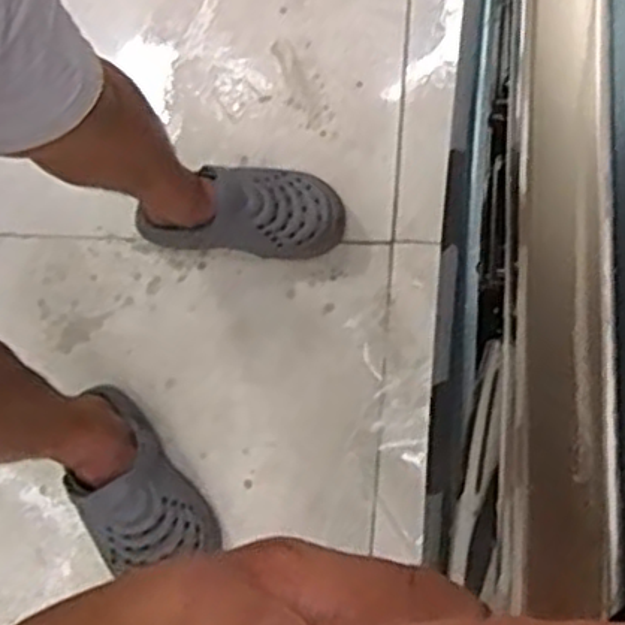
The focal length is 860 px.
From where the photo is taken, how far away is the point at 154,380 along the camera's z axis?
117.4 cm

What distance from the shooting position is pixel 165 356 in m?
1.177

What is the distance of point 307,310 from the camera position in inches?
45.05

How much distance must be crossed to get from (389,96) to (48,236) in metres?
0.488

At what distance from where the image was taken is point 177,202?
3.531 feet

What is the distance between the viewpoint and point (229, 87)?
4.041 feet

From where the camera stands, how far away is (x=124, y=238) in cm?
119.3

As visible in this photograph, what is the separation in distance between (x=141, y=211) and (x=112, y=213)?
4.6cm

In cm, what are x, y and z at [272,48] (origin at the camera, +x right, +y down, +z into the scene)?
(-5.6, -37.8, 122.0)

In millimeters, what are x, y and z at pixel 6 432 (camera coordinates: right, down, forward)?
(-273, 103, 889)

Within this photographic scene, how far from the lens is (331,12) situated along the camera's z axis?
1214 millimetres

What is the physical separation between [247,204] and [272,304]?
0.453 ft

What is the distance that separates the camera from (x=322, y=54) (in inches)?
47.33

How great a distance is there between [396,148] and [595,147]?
961 mm

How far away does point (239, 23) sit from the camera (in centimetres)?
124.6

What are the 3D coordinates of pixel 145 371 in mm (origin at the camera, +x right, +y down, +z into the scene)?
(-203, 67, 1177)
